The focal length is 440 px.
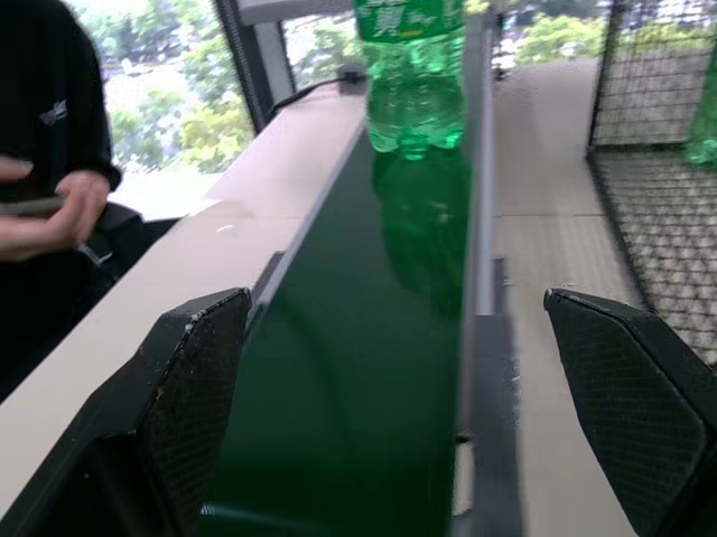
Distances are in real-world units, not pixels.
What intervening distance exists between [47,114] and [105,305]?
44.6cm

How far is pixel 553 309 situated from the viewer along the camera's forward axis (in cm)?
9.9

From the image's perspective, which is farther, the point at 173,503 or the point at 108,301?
the point at 108,301

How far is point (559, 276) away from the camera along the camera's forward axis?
11.09 inches

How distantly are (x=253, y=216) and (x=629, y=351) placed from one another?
381 millimetres

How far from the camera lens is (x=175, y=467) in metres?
0.063

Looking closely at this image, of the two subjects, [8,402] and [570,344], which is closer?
[570,344]

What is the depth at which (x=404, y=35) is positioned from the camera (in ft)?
0.750

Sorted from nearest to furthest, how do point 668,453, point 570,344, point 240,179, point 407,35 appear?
point 668,453 → point 570,344 → point 407,35 → point 240,179

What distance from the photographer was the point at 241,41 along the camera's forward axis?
2.845 feet

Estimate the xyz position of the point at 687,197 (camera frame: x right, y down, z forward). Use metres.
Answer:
(0.244, -0.055, 0.324)

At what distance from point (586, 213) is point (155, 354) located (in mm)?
343

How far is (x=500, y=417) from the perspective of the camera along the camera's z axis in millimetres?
125

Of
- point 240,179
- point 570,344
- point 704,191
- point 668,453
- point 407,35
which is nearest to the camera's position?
point 668,453

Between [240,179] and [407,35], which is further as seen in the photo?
[240,179]

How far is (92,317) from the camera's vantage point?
34.1 cm

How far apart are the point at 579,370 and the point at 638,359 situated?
0.019 meters

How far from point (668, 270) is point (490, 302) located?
184mm

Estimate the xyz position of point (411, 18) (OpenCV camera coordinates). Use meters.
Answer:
(0.027, -0.129, 0.223)

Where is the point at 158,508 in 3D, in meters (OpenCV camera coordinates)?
(-0.028, 0.033, 0.061)

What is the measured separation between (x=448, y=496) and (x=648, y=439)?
0.053m

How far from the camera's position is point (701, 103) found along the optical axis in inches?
12.69

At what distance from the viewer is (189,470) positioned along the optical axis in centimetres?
6.7
